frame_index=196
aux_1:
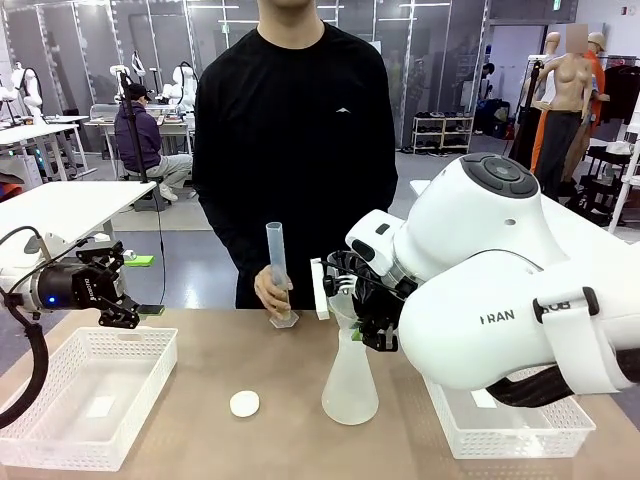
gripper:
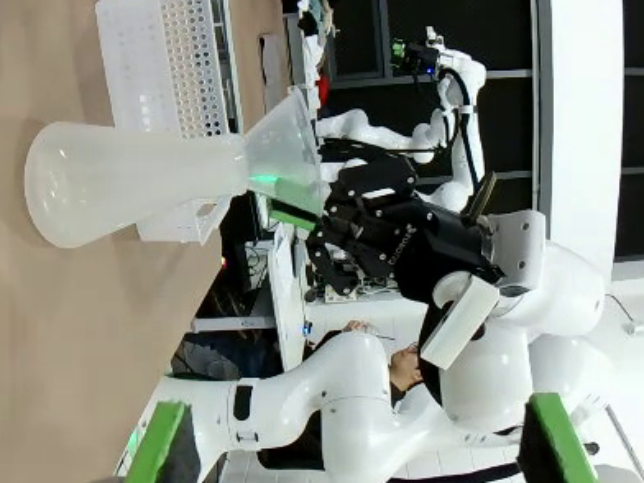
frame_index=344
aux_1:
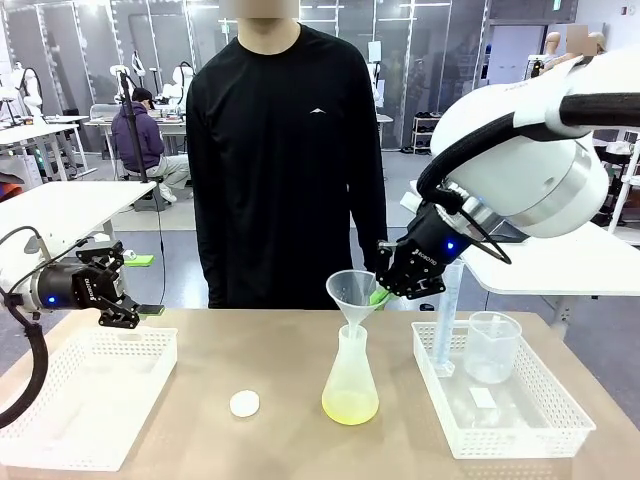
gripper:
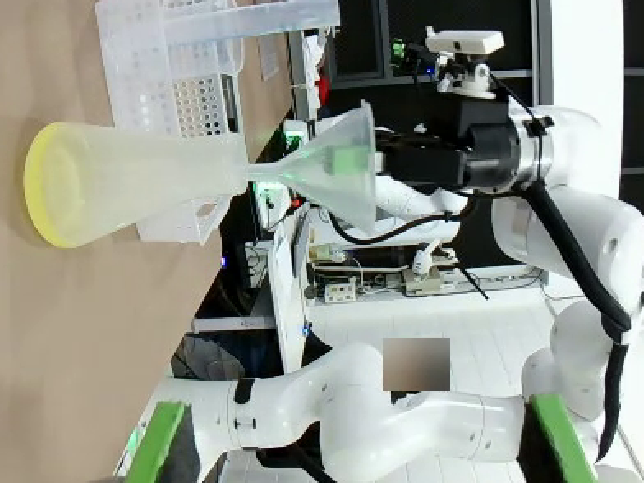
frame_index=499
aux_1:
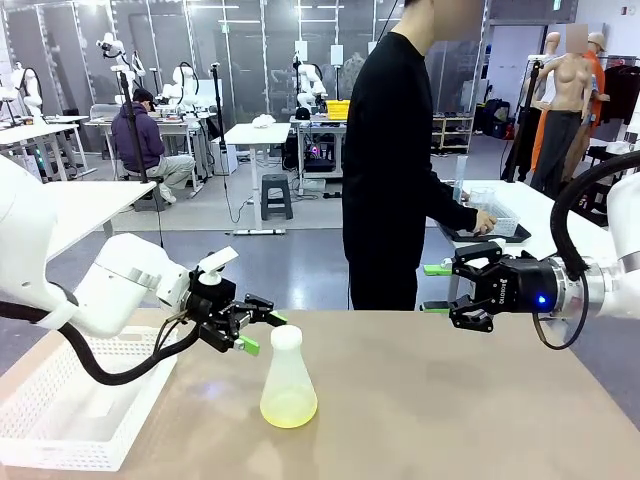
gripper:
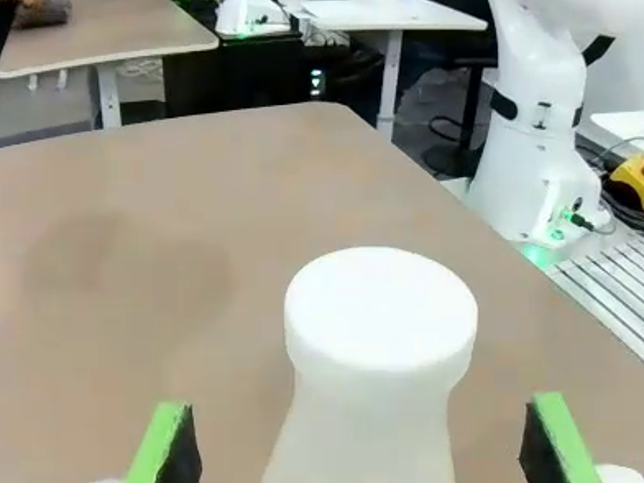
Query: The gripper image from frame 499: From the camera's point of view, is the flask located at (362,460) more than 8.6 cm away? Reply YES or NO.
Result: YES
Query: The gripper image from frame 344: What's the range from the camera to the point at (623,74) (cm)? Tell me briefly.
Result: Depth: 409.1 cm.
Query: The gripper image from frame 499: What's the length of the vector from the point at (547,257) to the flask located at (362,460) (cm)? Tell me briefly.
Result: Approximately 62.7 cm.
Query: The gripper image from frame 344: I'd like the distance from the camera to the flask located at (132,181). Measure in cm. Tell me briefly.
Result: About 43.1 cm from the camera.
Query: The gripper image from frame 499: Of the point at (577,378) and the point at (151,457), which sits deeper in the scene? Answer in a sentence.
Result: The point at (577,378) is more distant.
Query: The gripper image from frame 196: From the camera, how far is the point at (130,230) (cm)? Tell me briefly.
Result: About 62.7 cm.
